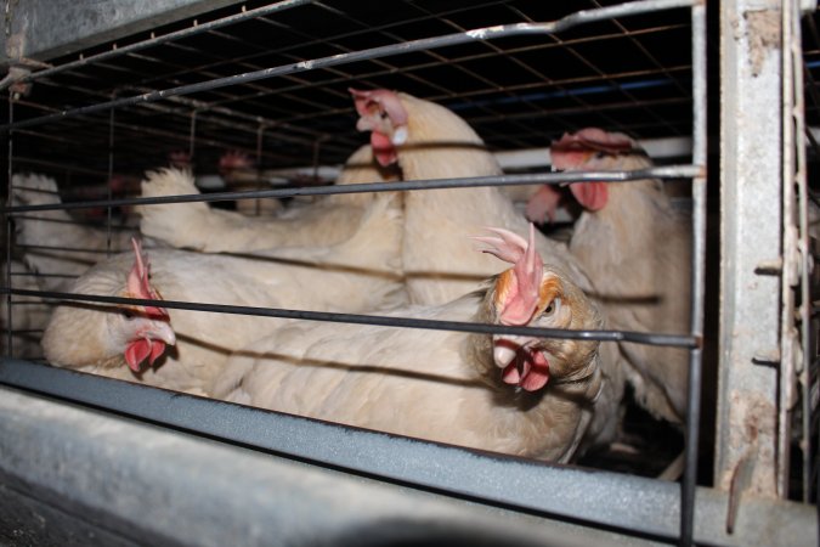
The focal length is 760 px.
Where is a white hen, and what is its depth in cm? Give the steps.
Location: (227, 287)
Opposite edges: (47, 348), (395, 258)
Size in pixels = sqrt((395 - 47)^2 + (348 - 258)^2) = 359 px
Actual size: about 27.2 cm
Distance = focal length * actual size / size in pixels = 760 * 27.2 / 359 = 57.6 cm
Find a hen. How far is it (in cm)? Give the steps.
Location: (444, 368)
Opposite edges: (218, 383), (597, 357)
Size in pixels = sqrt((597 - 218)^2 + (383 - 357)^2) = 380 px
Actual size: about 20.2 cm
Distance = focal length * actual size / size in pixels = 760 * 20.2 / 380 = 40.4 cm
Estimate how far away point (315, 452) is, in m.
0.327
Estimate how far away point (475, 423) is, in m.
0.395
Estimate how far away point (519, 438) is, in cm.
39.4
